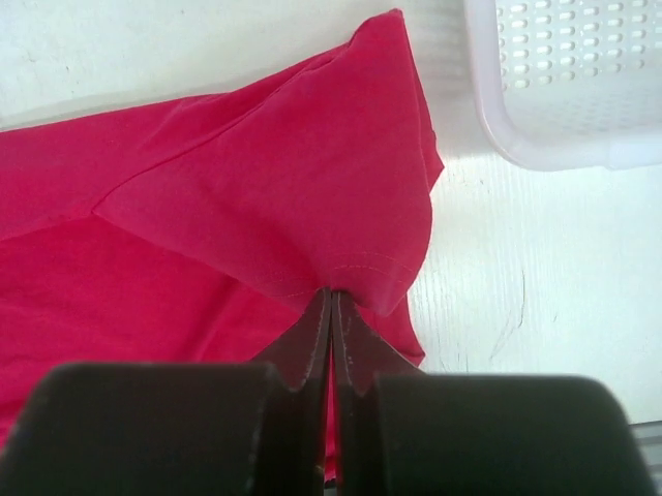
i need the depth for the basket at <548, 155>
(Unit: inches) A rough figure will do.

8 in

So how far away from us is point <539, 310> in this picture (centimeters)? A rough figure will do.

32 cm

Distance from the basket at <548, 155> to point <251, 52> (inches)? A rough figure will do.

8 in

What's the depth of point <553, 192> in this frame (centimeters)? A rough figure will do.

30 cm

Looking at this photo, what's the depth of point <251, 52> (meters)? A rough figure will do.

0.28 m

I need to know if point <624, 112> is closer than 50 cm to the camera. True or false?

true

